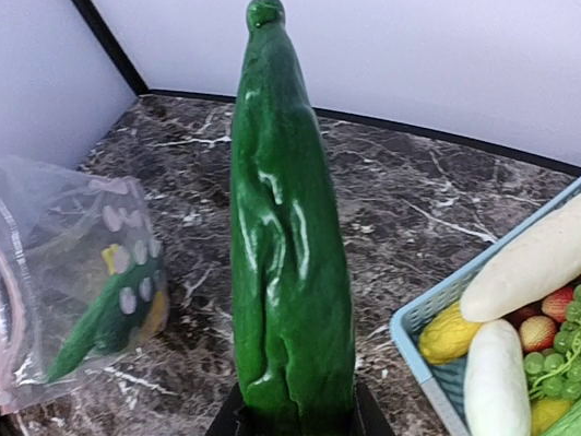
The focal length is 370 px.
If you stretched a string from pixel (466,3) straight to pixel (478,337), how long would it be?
approx 35.1 cm

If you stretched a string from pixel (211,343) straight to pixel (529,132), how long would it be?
approx 50.1 cm

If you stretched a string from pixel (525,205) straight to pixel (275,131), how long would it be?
approx 44.7 cm

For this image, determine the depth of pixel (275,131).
Estimated at 6.5 cm.

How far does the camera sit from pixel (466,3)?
The camera is 34.2 cm from pixel (466,3).

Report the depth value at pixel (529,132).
It's about 43.2 cm away.

